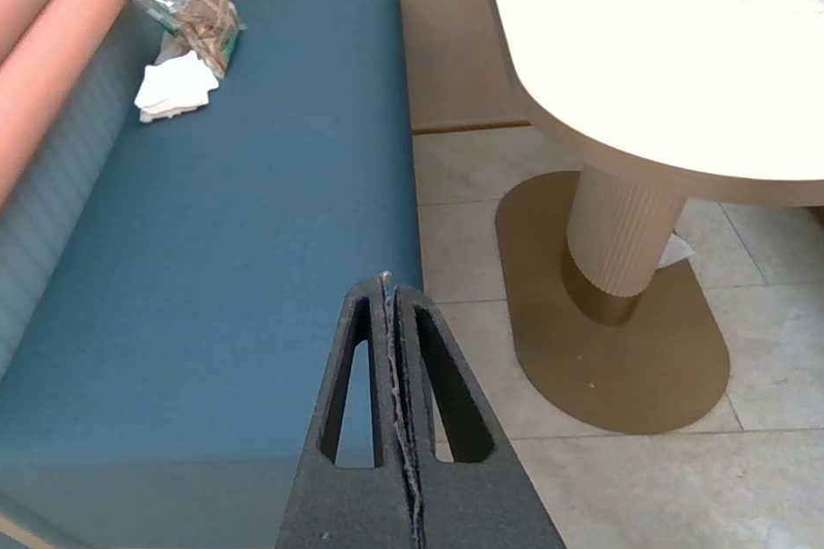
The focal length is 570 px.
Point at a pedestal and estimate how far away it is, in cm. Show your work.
Location: (621, 348)
Edge pixels: (512, 329), (695, 277)
Size in pixels = √((695 − 512)² + (329 − 277)²) = 190 px
True size ≈ 43.0 cm
Distance = focal length × true size / size in pixels = 570 × 43.0 / 190 = 129.0 cm
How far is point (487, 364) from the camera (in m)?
1.204
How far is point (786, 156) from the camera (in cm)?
31.8
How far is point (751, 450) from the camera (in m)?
1.018
